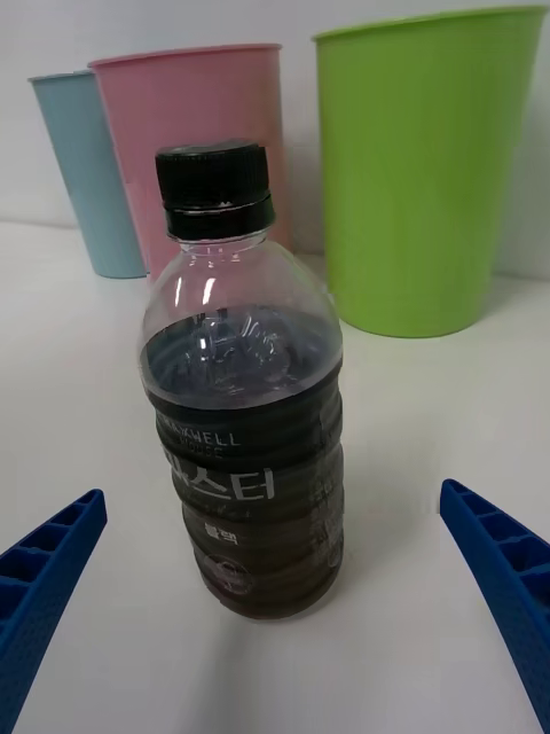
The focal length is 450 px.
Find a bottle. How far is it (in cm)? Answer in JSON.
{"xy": [240, 362], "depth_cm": 12.5}
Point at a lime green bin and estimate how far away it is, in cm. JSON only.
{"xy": [417, 143], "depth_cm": 30.4}
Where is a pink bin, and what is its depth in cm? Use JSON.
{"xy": [143, 106], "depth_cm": 33.8}
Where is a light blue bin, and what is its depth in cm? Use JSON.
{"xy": [73, 116], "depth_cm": 46.9}
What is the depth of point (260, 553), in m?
0.163
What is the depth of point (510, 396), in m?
0.309
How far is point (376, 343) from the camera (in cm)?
38.4
